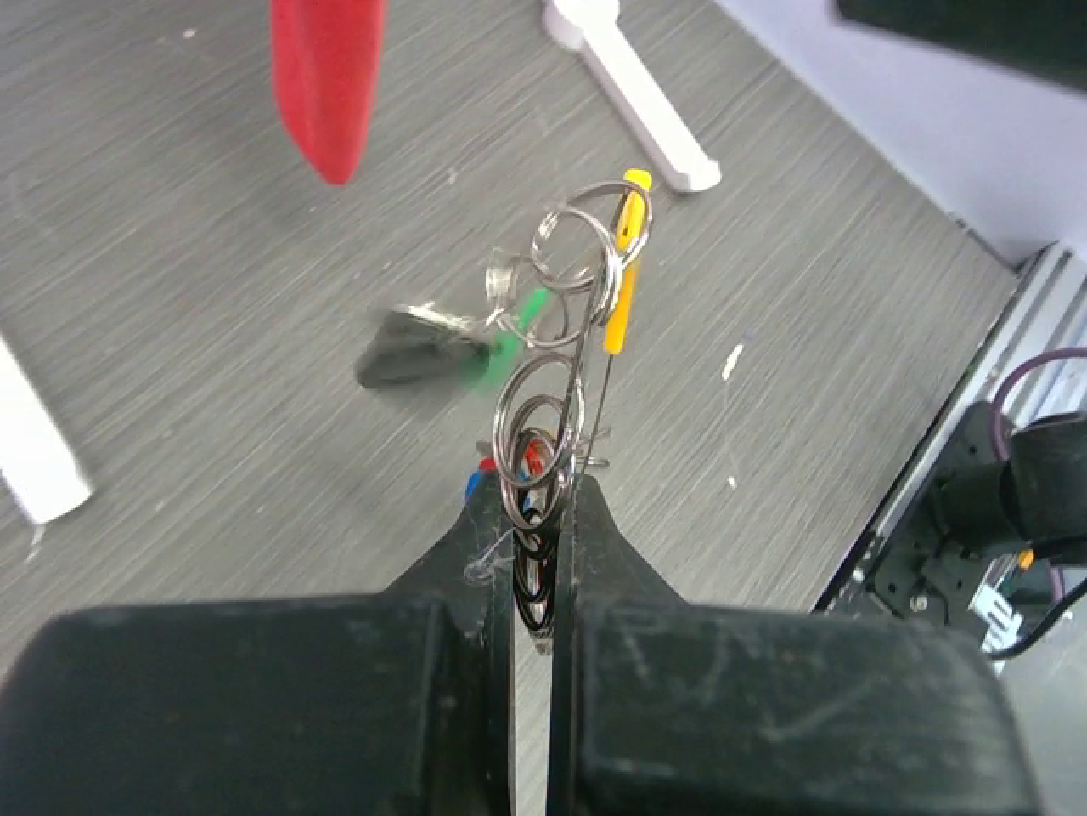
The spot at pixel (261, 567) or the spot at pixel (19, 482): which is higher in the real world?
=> the spot at pixel (19, 482)
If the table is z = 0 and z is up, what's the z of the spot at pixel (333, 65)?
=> about 19.8 centimeters
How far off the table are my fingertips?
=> about 26.8 centimeters
